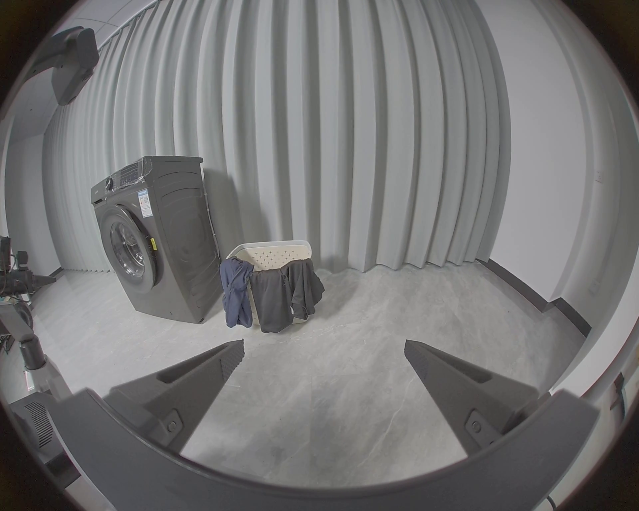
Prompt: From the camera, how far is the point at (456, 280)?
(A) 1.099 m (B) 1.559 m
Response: A

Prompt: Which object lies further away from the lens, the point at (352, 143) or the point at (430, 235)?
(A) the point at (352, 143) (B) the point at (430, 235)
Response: B

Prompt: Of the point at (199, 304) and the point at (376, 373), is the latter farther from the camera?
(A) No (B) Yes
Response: A

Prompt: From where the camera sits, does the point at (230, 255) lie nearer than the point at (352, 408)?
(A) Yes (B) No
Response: B

